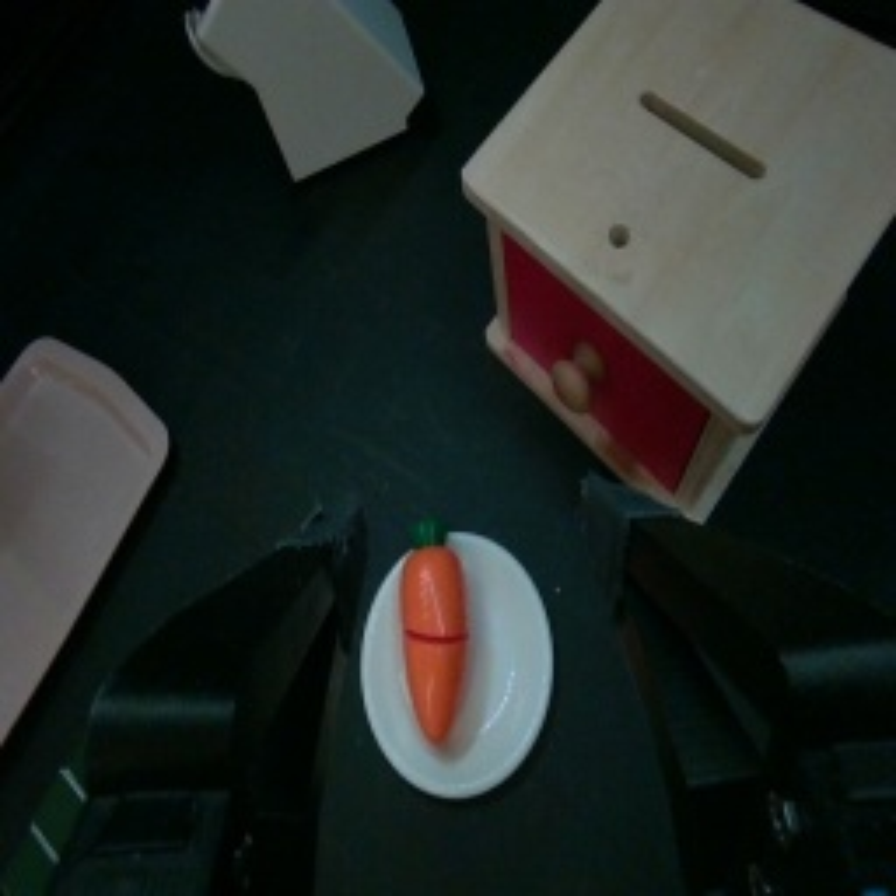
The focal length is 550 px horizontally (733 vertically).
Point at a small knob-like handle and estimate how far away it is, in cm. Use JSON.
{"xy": [575, 379], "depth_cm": 26.5}
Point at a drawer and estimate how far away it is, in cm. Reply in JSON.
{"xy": [638, 407], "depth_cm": 27.0}
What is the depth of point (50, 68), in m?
0.551
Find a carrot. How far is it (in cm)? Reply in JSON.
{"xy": [435, 593], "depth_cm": 27.9}
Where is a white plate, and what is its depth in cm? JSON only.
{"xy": [509, 680], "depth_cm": 28.4}
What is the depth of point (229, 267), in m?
0.429
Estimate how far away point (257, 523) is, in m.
0.350
